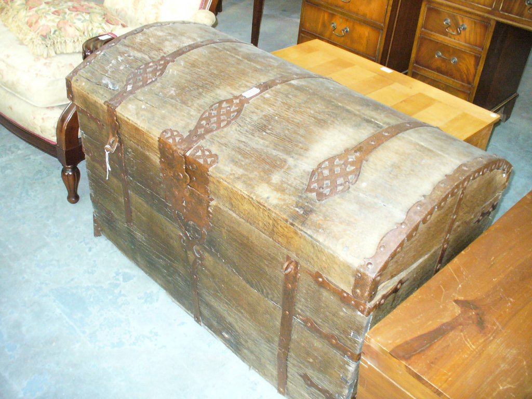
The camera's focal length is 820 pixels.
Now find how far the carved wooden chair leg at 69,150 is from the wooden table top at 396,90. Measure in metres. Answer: about 1.16 m
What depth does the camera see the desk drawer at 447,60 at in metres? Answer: about 3.44 m
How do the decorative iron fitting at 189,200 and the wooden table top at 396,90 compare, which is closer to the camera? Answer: the decorative iron fitting
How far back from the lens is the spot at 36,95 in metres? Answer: about 2.83 m
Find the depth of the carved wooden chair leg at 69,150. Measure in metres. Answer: about 2.82 m
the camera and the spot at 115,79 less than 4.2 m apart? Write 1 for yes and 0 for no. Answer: 1
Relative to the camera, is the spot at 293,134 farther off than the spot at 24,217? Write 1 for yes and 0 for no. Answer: 0
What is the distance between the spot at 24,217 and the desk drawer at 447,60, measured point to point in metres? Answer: about 1.82 m
